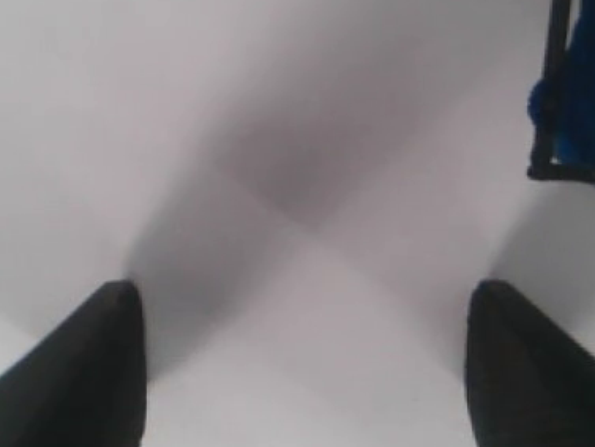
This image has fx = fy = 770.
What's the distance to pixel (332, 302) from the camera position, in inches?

It's 4.8 in away.

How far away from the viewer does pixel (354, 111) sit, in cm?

I'd say 11.4 cm.

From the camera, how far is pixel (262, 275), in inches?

It's 4.8 in away.

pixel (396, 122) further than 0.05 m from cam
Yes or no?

Yes.

